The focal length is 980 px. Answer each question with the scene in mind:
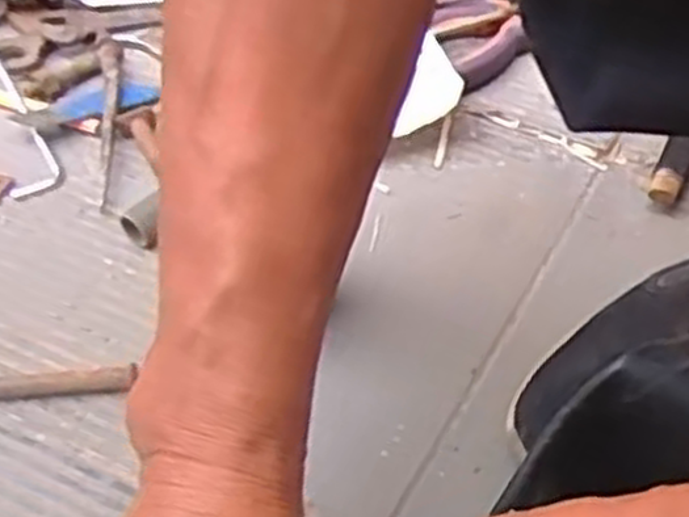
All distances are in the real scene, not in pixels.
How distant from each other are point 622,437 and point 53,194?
0.35 m

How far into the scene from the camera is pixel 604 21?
0.20 m

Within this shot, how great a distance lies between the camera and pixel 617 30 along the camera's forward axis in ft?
0.67

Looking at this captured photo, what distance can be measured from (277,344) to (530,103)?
0.35 m

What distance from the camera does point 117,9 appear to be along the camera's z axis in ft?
2.17

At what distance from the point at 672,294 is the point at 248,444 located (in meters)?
0.23

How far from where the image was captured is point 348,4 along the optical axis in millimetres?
291

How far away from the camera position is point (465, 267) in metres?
0.50

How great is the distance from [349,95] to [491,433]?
195mm

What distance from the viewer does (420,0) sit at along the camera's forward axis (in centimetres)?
30.8

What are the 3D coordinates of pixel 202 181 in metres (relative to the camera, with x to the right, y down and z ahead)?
(-0.039, -0.021, 0.294)

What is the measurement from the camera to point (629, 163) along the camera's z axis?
549 mm

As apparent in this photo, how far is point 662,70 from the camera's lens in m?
0.20

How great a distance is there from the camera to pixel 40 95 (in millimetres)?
604

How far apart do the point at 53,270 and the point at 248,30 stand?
274 millimetres

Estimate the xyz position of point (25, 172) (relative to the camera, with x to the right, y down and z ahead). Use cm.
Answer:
(-16.8, -4.4, 56.5)

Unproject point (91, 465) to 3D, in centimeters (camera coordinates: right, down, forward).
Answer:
(-10.7, 9.1, 43.7)

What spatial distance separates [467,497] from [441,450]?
26mm
